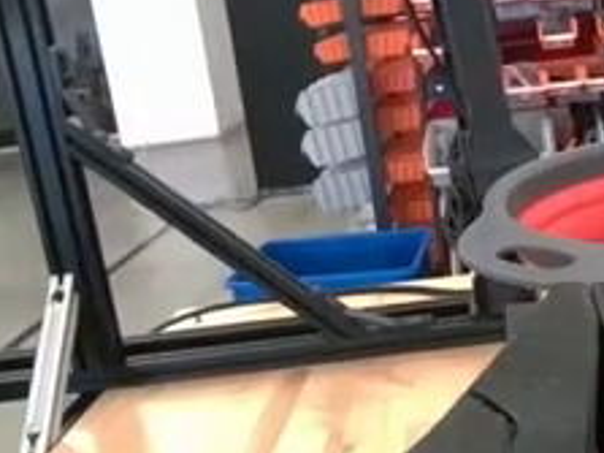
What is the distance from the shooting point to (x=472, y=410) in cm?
7.0

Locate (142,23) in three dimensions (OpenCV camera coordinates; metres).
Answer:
(-0.955, -1.268, 5.676)

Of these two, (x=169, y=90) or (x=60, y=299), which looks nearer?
(x=60, y=299)

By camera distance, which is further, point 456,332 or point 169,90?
point 169,90

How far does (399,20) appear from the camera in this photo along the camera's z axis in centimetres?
271.7

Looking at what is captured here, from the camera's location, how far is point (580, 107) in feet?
7.500

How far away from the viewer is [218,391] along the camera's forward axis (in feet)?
2.541

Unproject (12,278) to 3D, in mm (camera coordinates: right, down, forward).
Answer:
(-1283, 224, 4402)

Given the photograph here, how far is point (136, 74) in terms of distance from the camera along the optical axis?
5.766 metres

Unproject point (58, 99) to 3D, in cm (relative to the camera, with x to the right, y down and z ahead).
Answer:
(-19.3, -10.6, 76.7)

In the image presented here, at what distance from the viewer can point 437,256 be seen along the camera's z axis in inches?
103.75

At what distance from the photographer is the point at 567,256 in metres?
0.268

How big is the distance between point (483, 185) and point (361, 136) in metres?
2.159

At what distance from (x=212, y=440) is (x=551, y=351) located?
0.632m

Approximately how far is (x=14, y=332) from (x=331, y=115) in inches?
63.26

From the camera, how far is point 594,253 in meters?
0.263

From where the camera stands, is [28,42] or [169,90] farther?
[169,90]

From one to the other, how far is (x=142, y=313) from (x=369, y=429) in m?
3.029

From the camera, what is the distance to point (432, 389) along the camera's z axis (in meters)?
0.688

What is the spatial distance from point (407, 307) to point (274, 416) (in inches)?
6.91

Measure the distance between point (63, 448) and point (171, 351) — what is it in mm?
146
